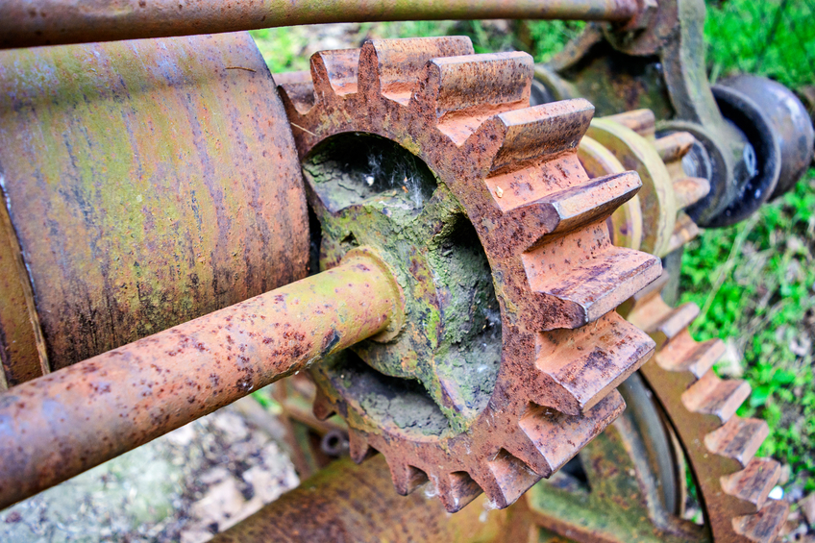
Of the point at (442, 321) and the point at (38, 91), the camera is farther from the point at (442, 321).
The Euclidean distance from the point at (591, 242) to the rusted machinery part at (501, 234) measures 3in.
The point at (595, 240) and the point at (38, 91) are 14in apart.
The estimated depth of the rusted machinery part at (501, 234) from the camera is 19in.
